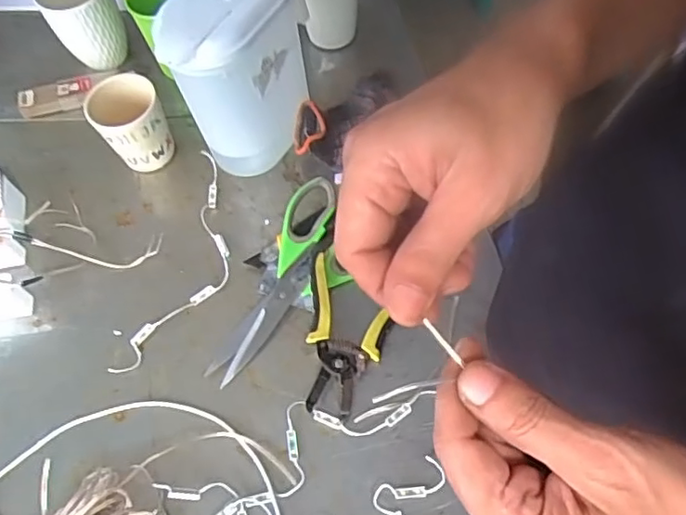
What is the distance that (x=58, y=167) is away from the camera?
726 millimetres

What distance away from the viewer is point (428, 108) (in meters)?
0.233

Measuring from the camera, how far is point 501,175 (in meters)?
0.232

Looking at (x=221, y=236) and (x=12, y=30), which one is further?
(x=12, y=30)

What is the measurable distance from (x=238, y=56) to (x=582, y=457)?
450mm

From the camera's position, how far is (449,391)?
0.774 feet

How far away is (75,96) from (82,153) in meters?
0.087

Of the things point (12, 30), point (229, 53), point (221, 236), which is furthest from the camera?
point (12, 30)

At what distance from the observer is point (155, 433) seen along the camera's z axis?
56.1 centimetres

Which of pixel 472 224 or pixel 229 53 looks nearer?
pixel 472 224

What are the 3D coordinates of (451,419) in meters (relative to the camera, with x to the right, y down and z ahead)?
(0.042, 0.062, 0.230)

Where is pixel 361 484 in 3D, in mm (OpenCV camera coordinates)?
(16, 197, 522)

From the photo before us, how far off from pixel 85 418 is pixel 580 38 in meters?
0.531

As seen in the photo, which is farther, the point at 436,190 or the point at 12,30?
the point at 12,30

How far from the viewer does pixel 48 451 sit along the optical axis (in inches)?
22.27

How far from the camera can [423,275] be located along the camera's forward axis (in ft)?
0.768

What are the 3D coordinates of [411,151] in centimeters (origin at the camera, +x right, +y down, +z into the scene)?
(2.6, -4.0, 23.1)

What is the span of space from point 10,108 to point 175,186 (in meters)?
0.266

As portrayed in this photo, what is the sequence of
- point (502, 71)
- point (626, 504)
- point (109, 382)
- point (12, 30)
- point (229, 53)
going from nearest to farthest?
point (626, 504), point (502, 71), point (229, 53), point (109, 382), point (12, 30)

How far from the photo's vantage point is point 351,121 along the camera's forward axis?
69.4 centimetres

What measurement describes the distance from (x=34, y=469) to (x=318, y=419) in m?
0.265

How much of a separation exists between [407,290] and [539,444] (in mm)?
74

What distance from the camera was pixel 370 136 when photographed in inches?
9.30
